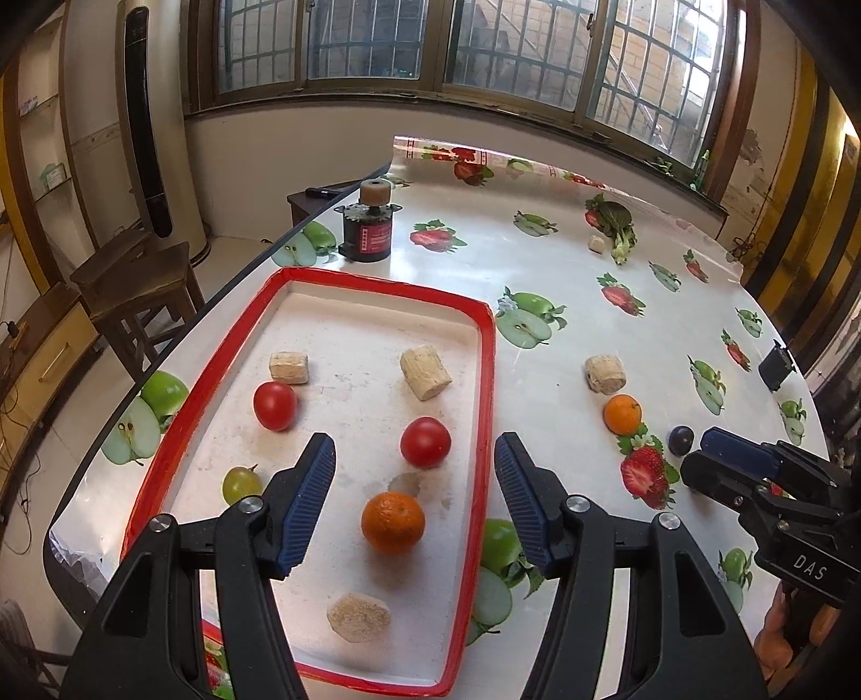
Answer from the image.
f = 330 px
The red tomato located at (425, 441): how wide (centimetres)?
3.2cm
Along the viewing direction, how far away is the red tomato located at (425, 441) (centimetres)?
20.0cm
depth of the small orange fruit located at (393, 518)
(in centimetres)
16.0cm
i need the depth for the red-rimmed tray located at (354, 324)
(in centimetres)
29.4cm
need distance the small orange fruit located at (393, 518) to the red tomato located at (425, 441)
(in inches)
2.2in
